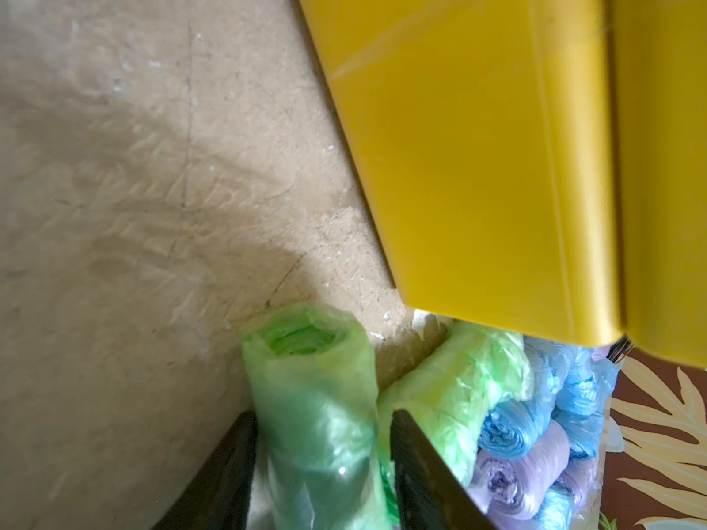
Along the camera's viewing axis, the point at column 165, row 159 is 0.075 metres out.
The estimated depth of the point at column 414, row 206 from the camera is 0.102 metres.
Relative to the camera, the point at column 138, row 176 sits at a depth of 0.071 metres.
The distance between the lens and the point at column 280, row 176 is 0.099 metres.
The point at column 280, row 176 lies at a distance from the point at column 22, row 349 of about 0.077 metres.
